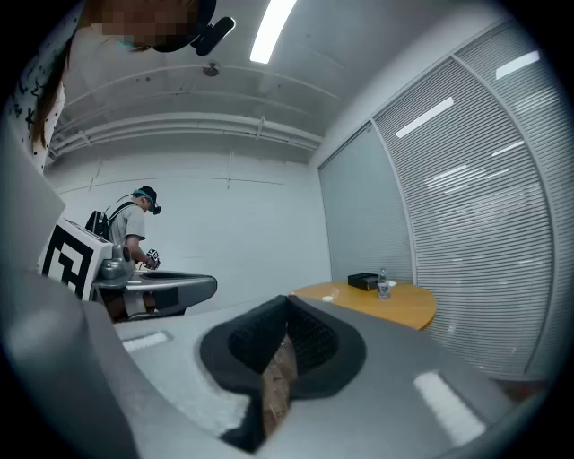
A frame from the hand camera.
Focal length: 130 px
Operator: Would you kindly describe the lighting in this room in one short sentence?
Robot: The room is lit by a bright strip light on the ceiling.
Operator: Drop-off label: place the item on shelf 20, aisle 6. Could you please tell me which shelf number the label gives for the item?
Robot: Shelf 20
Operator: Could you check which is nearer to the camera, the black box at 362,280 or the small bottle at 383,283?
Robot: The small bottle
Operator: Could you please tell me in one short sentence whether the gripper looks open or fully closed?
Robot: It looks at least partly open, as a gap is visible between its black jaws.
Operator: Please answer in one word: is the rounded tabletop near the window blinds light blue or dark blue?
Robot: Orange
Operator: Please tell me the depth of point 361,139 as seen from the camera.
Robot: Approximately 1.32 metres
